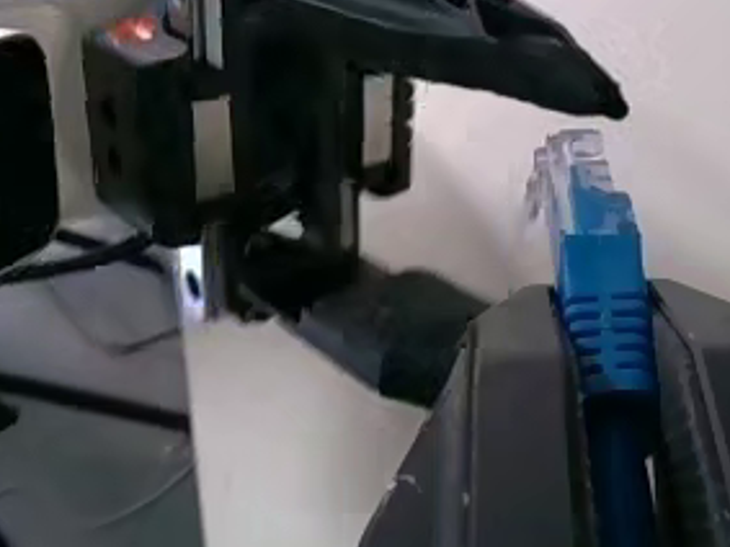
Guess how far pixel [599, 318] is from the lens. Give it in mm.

I'd say 89 mm.

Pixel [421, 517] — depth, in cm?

I'd say 6.8 cm.

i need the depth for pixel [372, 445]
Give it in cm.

I'd estimate 25.7 cm.

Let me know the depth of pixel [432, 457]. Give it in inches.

It's roughly 2.8 in from the lens.

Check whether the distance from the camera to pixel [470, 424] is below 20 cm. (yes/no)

Yes

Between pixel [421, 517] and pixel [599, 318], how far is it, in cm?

Straight line: 3.0 cm.

